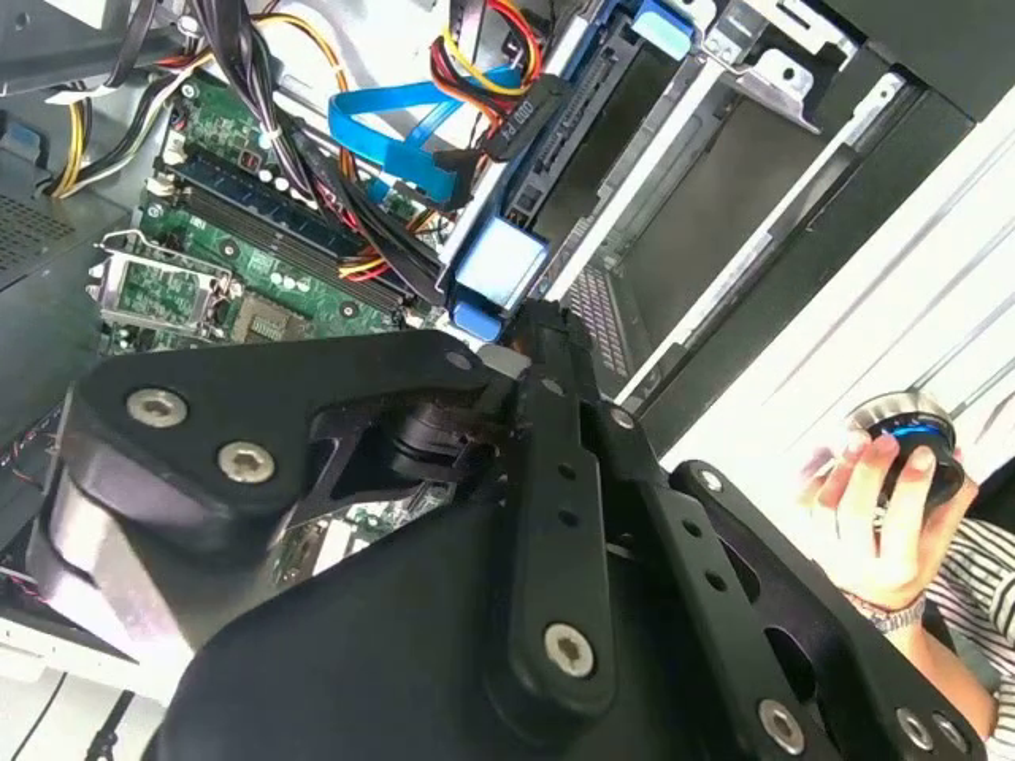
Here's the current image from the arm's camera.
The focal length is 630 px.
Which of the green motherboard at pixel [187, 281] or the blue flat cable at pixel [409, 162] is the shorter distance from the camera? blue flat cable
